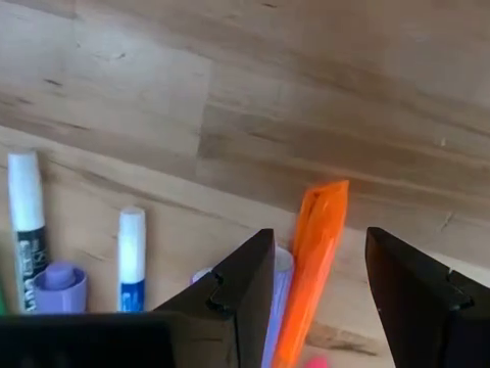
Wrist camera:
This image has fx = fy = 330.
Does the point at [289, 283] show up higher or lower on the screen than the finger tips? In the camera image, the point at [289, 283] appears lower than the finger tips.
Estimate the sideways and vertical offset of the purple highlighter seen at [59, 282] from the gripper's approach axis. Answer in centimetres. The sideways and vertical offset from the gripper's axis to the purple highlighter seen at [59, 282] is 10.3 centimetres to the left and 2.8 centimetres down.
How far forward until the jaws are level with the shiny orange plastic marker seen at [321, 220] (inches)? Around 0.3 inches forward.
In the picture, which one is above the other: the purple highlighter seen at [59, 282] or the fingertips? In the picture, the fingertips are above the purple highlighter seen at [59, 282].
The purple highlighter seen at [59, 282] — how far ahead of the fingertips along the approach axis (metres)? The purple highlighter seen at [59, 282] is 0.016 metres ahead.
